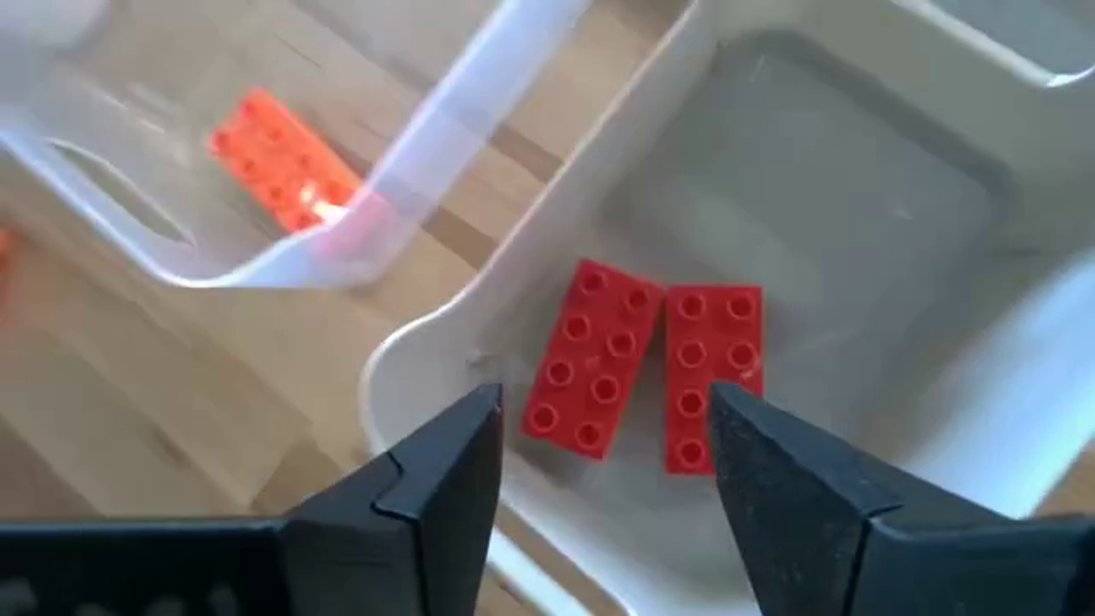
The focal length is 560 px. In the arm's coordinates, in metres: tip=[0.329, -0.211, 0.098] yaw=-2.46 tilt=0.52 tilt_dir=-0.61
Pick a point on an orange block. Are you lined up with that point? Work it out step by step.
Orange block: pixel (271, 151)
Spot straight below the gripper: (627, 396)
Offset right in the image ~ -0.133 m
Offset up in the image ~ 0.093 m
Image right, in the arm's axes = (cos(yaw), sin(yaw)) = (cos(-2.46), sin(-2.46)) = (-0.777, -0.630)
Image up, in the arm's axes = (-sin(yaw), cos(yaw)) = (0.630, -0.777)
Move = offset right * image right + offset up * image up = -0.133 * (-0.777, -0.630) + 0.093 * (0.630, -0.777) = (0.162, 0.012) m
Goal = tip + move = (0.329, -0.211) + (0.162, 0.012) = (0.491, -0.199) m
Distance to move = sqrt(0.162**2 + 0.012**2) = 0.162 m
Lined up (within 0.02 m)? 0.162 >= 0.02, so no
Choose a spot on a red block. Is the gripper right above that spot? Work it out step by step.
Red block: pixel (606, 322)
Spot straight below the gripper: (627, 396)
Offset right in the image ~ -0.007 m
Offset up in the image ~ 0.025 m
Image right, in the arm's axes = (cos(yaw), sin(yaw)) = (cos(-2.46), sin(-2.46)) = (-0.777, -0.630)
Image up, in the arm's axes = (-sin(yaw), cos(yaw)) = (0.630, -0.777)
Move = offset right * image right + offset up * image up = -0.007 * (-0.777, -0.630) + 0.025 * (0.630, -0.777) = (0.021, -0.015) m
Goal = tip + move = (0.329, -0.211) + (0.021, -0.015) = (0.350, -0.226) m
Distance to move = sqrt(0.021**2 + (-0.015)**2) = 0.026 m
Lined up (within 0.02 m)? 0.026 >= 0.02, so no
